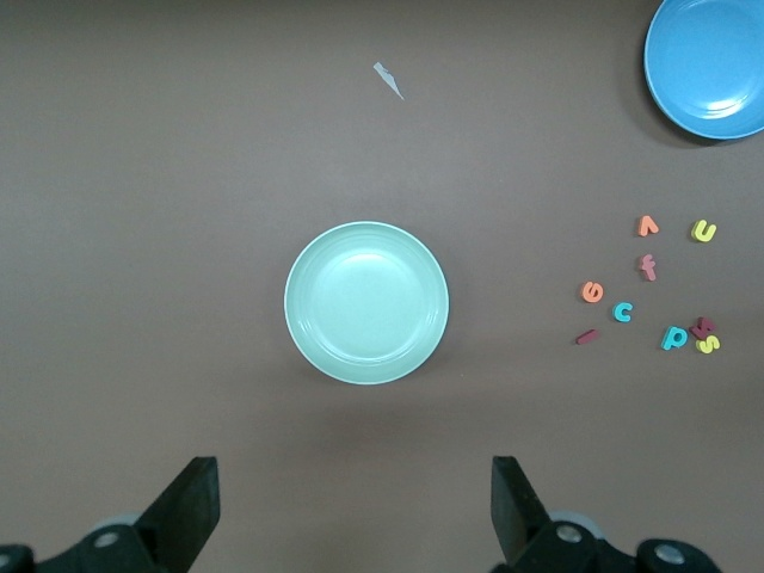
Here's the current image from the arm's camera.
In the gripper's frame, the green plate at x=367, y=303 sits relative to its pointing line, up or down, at 1.1 cm up.
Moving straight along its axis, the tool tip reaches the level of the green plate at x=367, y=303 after 41.2 cm.
